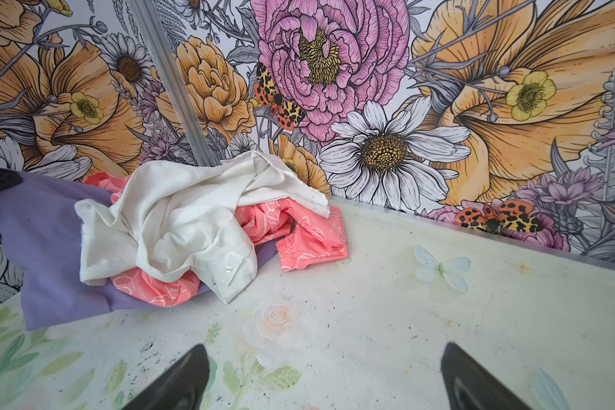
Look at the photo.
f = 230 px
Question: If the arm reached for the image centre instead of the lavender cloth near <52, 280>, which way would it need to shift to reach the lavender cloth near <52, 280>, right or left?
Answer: left

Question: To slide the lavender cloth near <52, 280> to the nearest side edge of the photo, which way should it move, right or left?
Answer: left

